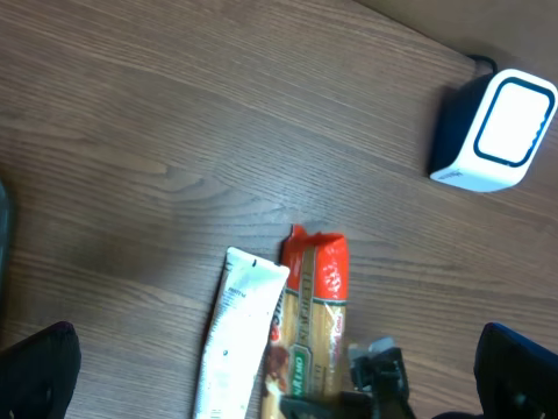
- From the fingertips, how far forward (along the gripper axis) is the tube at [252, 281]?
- 9.8 inches
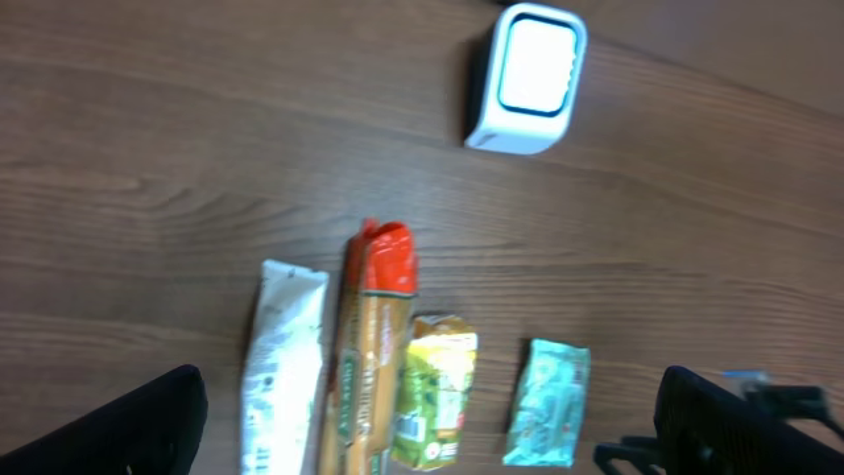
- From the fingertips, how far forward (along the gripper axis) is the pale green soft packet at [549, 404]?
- 10.0 inches
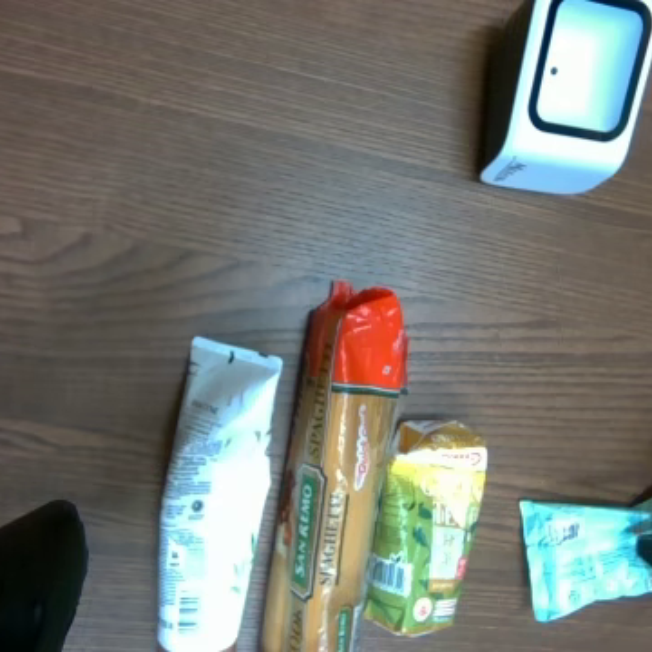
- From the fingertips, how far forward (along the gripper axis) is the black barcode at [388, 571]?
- 7.8 inches
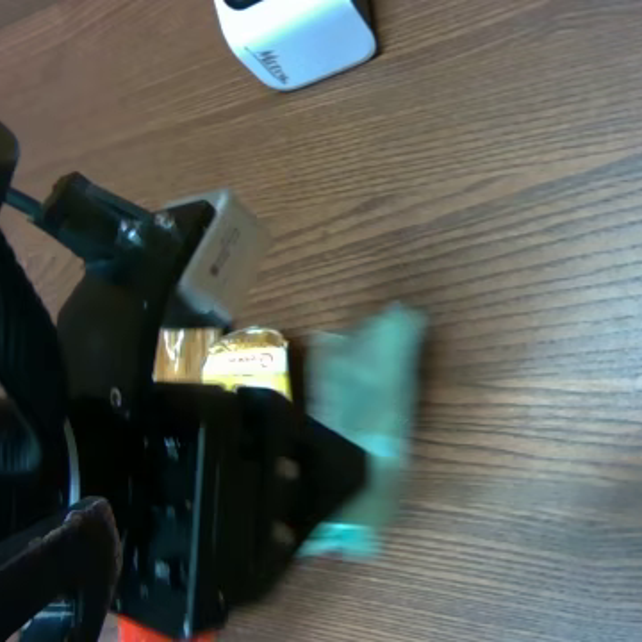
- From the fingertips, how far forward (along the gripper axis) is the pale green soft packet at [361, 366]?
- 9.7 inches
